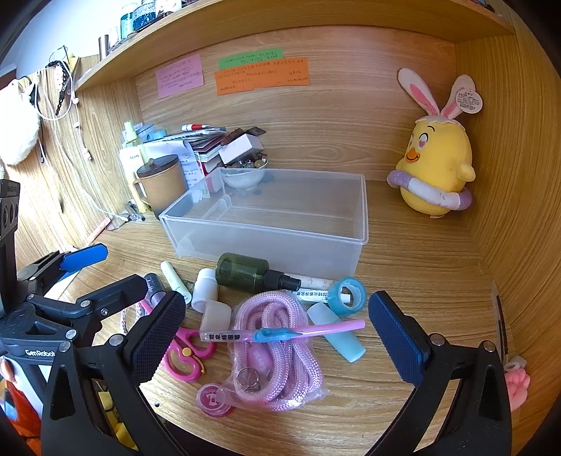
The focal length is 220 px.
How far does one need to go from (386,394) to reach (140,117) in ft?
2.458

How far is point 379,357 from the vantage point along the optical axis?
16.3cm

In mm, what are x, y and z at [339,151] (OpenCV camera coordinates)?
(136, -173, 426)

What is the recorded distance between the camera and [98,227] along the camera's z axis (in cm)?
39.3

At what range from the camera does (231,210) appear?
15.56 inches

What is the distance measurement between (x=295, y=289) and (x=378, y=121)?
367 millimetres

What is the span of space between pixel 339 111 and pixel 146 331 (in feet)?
1.483

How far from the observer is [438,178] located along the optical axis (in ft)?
0.819

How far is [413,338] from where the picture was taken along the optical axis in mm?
62

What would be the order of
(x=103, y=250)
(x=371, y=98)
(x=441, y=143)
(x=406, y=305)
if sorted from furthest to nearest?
(x=371, y=98)
(x=441, y=143)
(x=406, y=305)
(x=103, y=250)

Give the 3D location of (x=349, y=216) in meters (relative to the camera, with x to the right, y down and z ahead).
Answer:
(0.119, -0.027, 0.342)

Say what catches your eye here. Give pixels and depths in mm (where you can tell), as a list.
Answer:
- bag (273,354): 163 mm
- yellow plush chick (434,165): 249 mm
- clear plastic bin (267,224)

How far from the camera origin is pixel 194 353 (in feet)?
0.596

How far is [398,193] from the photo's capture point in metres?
0.392

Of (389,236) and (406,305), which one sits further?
(389,236)

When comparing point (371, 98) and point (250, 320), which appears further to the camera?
point (371, 98)

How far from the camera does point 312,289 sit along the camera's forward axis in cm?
23.1

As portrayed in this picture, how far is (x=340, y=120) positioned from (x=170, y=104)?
420mm
